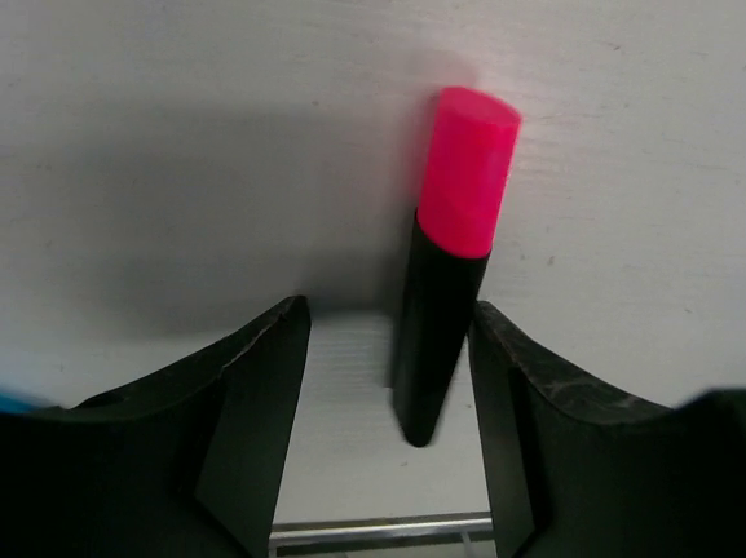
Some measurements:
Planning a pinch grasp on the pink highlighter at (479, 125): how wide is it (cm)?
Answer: 1.9 cm.
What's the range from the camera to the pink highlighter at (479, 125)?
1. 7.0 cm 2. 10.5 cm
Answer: 2
